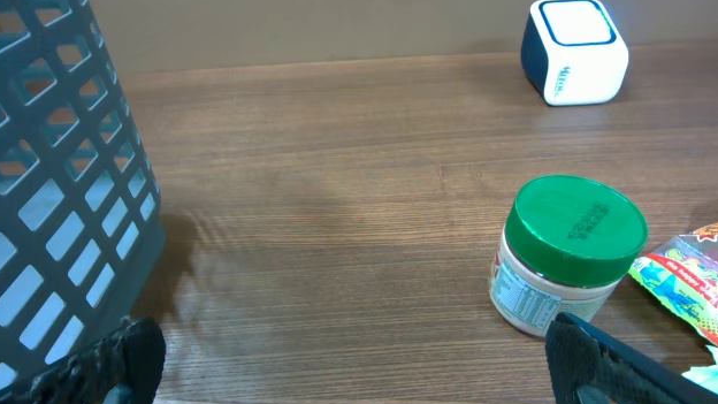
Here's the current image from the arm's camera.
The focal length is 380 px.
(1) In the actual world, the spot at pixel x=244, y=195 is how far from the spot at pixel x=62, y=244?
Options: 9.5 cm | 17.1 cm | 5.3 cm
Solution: 17.1 cm
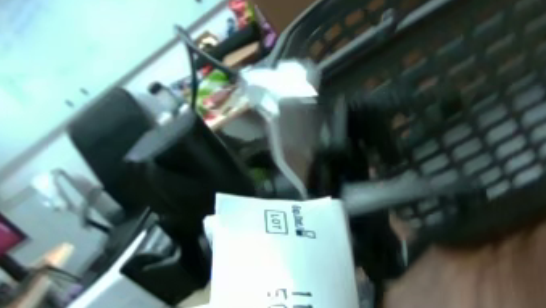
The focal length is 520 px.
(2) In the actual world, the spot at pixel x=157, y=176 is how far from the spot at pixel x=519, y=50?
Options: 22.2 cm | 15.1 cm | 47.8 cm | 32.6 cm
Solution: 32.6 cm
